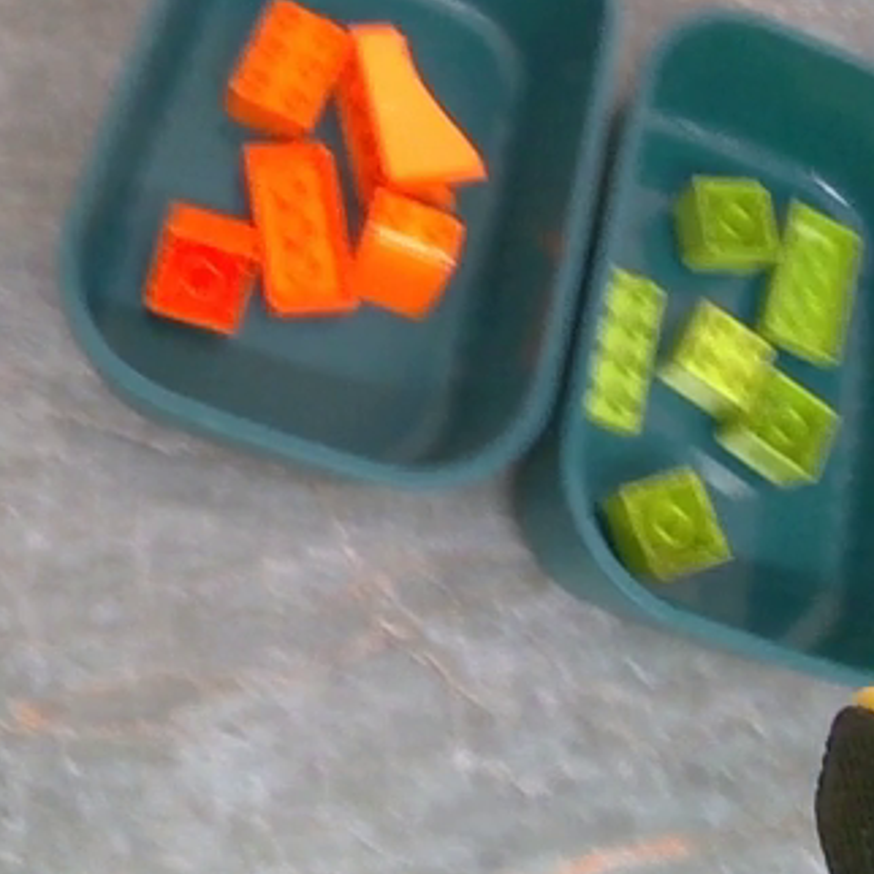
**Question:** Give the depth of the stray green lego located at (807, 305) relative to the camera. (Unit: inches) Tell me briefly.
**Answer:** Close to 17.5 in.

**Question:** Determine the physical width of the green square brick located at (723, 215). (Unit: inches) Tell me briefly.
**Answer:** Around 1.6 in across.

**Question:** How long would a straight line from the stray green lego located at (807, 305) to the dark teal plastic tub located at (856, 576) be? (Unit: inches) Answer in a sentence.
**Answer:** It comes to 4.4 in.

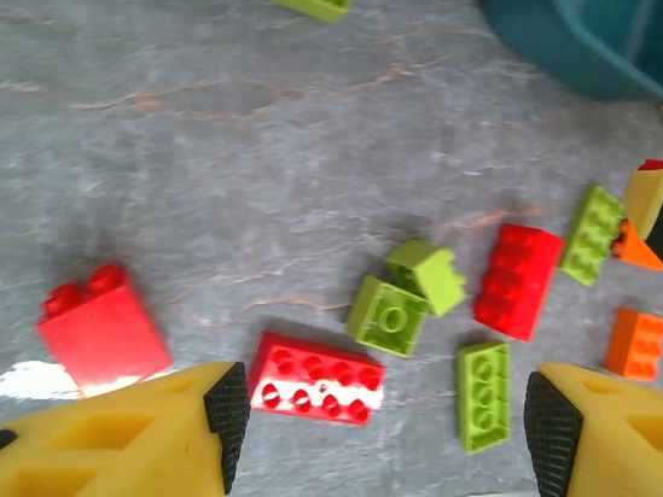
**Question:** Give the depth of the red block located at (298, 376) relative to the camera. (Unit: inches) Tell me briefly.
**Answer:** Close to 8.8 in.

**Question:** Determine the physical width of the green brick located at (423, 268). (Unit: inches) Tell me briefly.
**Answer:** Around 1.1 in across.

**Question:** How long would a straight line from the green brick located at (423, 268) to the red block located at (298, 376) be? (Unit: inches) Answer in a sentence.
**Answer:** It comes to 3.1 in.

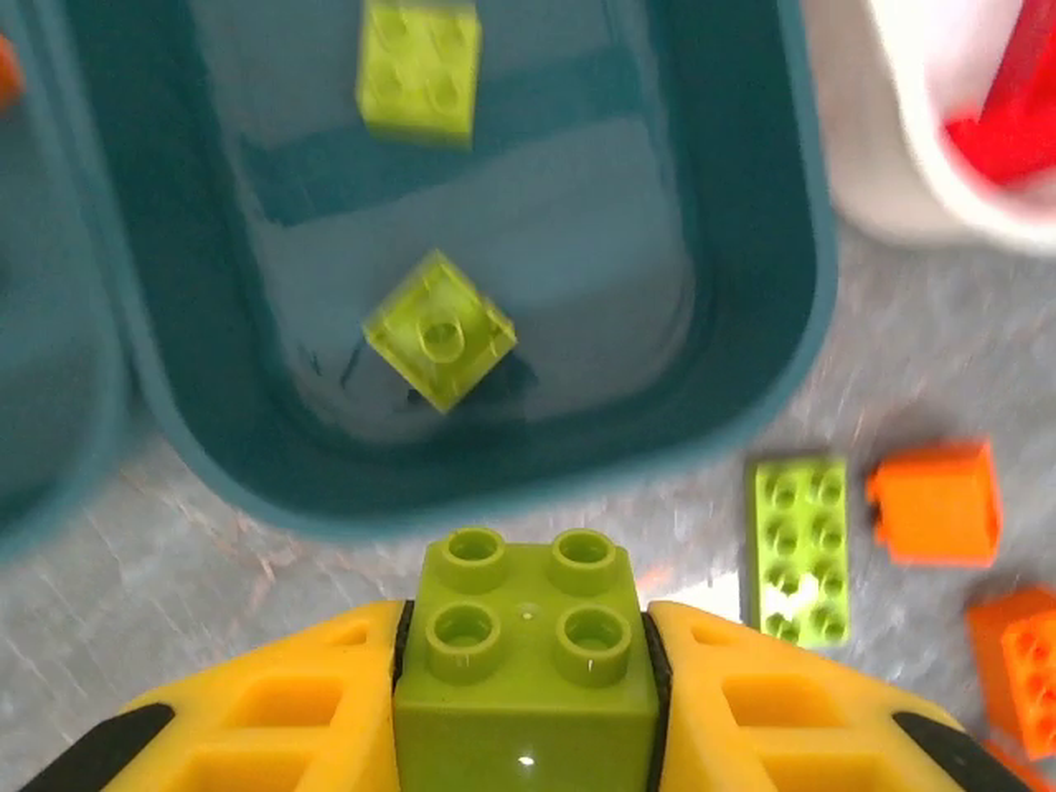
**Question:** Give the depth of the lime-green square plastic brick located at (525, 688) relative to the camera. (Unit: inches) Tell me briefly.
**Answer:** Close to 2.9 in.

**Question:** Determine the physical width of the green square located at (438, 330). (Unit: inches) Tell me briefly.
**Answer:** Around 1.4 in across.

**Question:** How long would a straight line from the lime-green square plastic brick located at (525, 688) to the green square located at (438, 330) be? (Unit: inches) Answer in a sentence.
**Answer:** It comes to 5.1 in.

